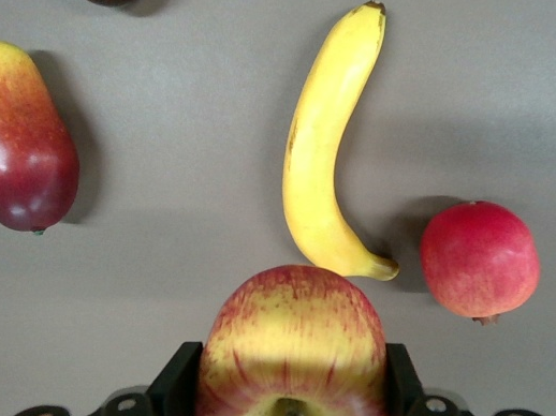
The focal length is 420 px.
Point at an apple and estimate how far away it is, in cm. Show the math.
Pixel: (290, 391)
Endpoints: (200, 367), (384, 367)
Span in pixels = 384 - 200 = 184 px
Real span ~ 6.1 cm
Distance = focal length * real span / span in pixels = 420 * 6.1 / 184 = 13.9 cm
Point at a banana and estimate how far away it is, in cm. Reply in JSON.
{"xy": [323, 236], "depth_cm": 28.4}
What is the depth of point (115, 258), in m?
0.328
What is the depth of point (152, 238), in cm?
32.3
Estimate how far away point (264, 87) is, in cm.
29.4
